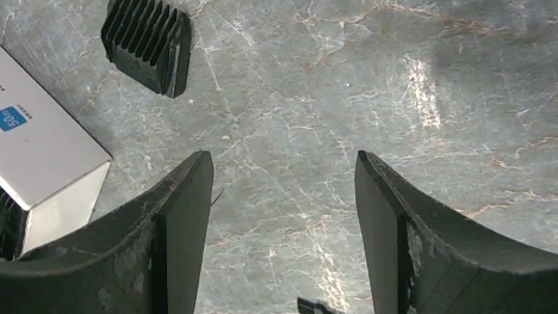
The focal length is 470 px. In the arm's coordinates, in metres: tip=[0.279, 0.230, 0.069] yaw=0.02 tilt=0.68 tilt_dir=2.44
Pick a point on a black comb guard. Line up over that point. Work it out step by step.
Black comb guard: at (144, 32)
Going straight down, the gripper lands at: (356, 96)
Offset right in the image ≈ -0.106 m
Offset up in the image ≈ 0.014 m
Image right, in the arm's axes = (cos(yaw), sin(yaw)) = (cos(0.02), sin(0.02)) = (1.000, 0.020)
Image up, in the arm's axes = (-sin(yaw), cos(yaw)) = (-0.020, 1.000)
Move = offset right × image right + offset up × image up = -0.106 × (1.000, 0.020) + 0.014 × (-0.020, 1.000) = (-0.106, 0.012) m
Target = tip + move = (0.279, 0.230) + (-0.106, 0.012) = (0.173, 0.242) m
Length of the move = √((-0.106)² + 0.012²) = 0.107 m
Lined up before moving (within 0.02 m)? 0.107 ≥ 0.02, so no
